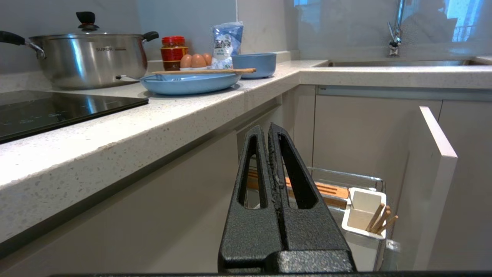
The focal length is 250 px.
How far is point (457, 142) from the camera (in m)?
0.634
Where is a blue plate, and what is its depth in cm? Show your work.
Position in the image: (188, 84)
Endpoints: (142, 85), (235, 83)
Size in pixels = √((235 − 142)² + (85 − 83)²) = 93 px
Physical size ≈ 16.5 cm
Distance from the camera = focal length × physical size ÷ size in pixels = 250 × 16.5 ÷ 93 = 44.4 cm
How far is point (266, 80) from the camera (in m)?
0.576
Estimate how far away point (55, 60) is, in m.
0.546
